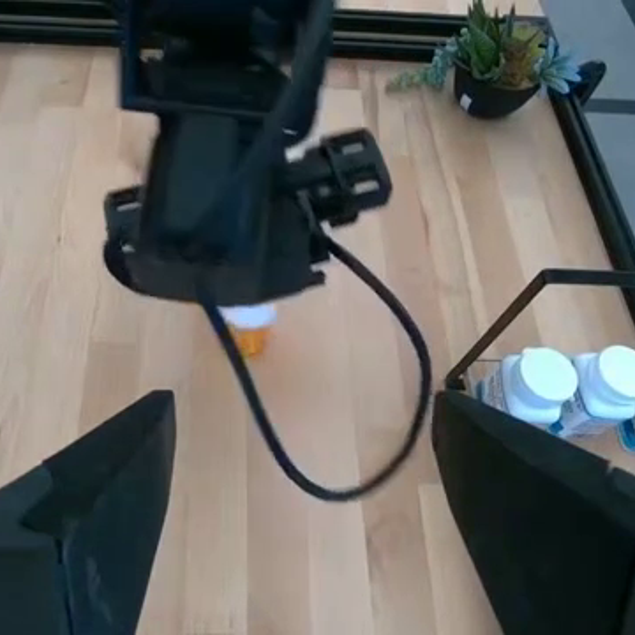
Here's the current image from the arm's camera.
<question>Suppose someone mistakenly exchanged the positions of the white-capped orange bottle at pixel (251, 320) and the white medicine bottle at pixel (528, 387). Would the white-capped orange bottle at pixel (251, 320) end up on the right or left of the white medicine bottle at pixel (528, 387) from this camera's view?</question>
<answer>right</answer>
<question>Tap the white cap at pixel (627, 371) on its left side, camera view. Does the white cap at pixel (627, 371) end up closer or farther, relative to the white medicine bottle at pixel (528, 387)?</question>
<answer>farther</answer>
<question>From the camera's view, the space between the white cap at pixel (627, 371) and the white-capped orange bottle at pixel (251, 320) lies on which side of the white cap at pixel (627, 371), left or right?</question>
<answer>left</answer>
